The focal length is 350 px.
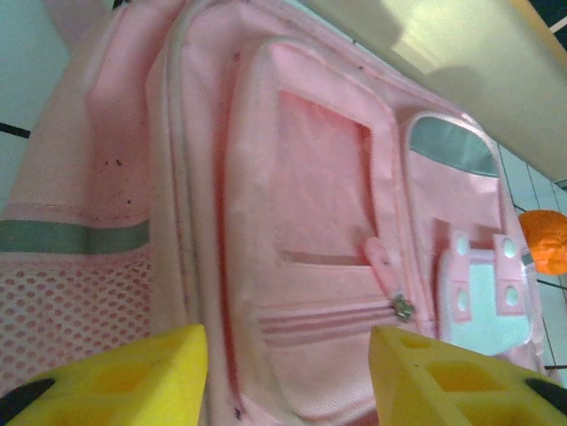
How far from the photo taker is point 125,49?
0.135 m

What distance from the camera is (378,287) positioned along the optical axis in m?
0.166

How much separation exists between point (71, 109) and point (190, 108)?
4.1cm

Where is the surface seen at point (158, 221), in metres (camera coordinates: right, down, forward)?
(-0.040, 0.002, 0.114)

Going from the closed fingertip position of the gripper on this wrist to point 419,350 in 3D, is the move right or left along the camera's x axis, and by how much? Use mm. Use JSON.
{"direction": "right", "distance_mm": 29}

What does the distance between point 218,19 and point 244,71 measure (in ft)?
0.090

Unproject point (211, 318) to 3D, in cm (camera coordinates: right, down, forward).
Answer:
(-2.2, 3.2, 10.9)

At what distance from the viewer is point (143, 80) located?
13.7 cm

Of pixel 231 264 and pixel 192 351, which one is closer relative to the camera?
pixel 192 351

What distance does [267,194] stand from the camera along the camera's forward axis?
0.439ft

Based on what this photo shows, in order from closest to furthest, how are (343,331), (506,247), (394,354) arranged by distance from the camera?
(394,354), (343,331), (506,247)

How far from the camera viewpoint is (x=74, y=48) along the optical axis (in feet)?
0.563

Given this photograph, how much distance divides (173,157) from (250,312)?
58 millimetres

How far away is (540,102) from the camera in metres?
0.484

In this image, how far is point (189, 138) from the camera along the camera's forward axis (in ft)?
0.398

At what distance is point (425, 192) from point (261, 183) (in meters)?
0.127

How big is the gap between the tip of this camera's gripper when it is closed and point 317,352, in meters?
0.040

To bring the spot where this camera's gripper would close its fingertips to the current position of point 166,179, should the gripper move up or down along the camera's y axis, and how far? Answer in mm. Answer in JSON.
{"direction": "up", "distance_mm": 46}

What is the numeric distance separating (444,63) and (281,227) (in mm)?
388

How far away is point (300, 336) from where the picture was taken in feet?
0.415

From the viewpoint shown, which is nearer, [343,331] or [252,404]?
[252,404]

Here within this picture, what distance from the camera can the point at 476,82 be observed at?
44.6 centimetres

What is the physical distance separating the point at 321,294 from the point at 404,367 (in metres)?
0.072

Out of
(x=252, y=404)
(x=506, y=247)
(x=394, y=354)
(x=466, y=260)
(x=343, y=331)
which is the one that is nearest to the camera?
(x=394, y=354)

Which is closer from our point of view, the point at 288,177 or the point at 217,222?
the point at 217,222

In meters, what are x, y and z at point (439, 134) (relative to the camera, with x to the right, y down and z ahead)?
(0.106, -0.054, 0.233)

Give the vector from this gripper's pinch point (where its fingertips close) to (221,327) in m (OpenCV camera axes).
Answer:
(-0.021, 0.001, 0.017)
